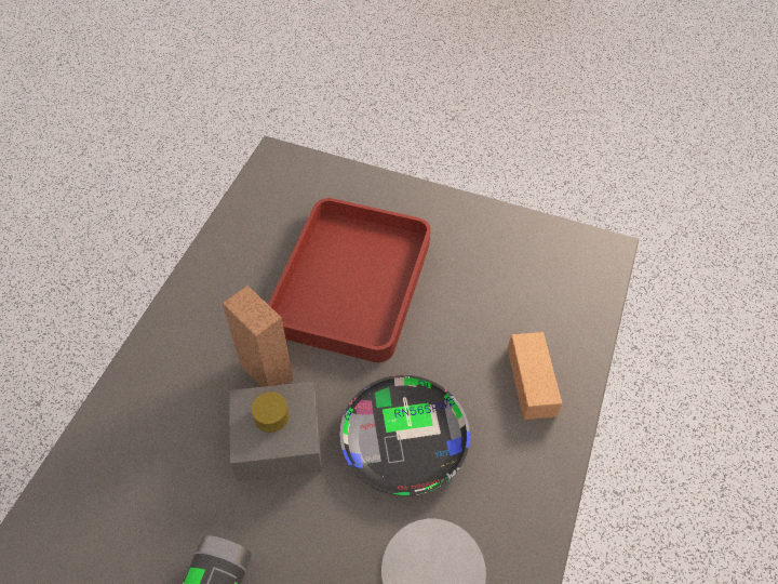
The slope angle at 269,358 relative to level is 90°.
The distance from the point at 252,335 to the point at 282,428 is 101mm.
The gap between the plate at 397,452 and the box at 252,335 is 75mm.
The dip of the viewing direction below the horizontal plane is 55°.
